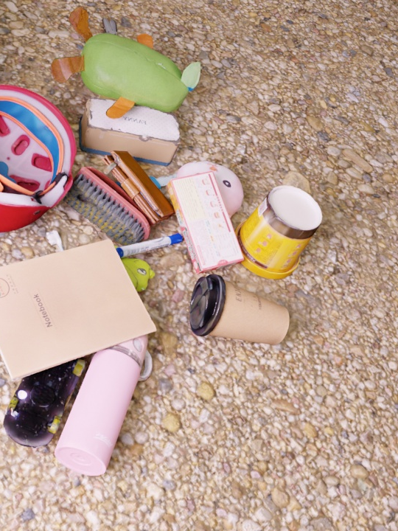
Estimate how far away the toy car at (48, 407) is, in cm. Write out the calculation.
Edge pixels: (72, 360), (32, 447)
Real size across the line of sight ≈ 12.0 cm
Size in the image = √((72 − 32)² + (447 − 360)²) = 96 px
Focal length ≈ 680 px
Distance from the camera = focal length × real size ÷ size in the image = 680 × 12.0 ÷ 96 = 85.0 cm
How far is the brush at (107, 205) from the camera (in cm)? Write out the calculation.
Edge pixels: (74, 178), (148, 238)
Real size across the line of sight ≈ 14.7 cm
Size in the image = √((148 − 74)² + (238 − 178)²) = 95 px
Distance from the camera = focal length × real size ÷ size in the image = 680 × 14.7 ÷ 95 = 105.2 cm
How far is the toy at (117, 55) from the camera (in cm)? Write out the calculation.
Edge pixels: (69, 21), (200, 76)
Real size across the line of sight ≈ 24.2 cm
Size in the image = √((200 − 69)² + (76 − 21)²) = 142 px
Distance from the camera = focal length × real size ÷ size in the image = 680 × 24.2 ÷ 142 = 115.9 cm
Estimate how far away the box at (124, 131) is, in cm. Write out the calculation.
Edge pixels: (80, 122), (179, 140)
Real size across the line of sight ≈ 17.4 cm
Size in the image = √((179 − 80)² + (140 − 122)²) = 101 px
Distance from the camera = focal length × real size ÷ size in the image = 680 × 17.4 ÷ 101 = 117.1 cm
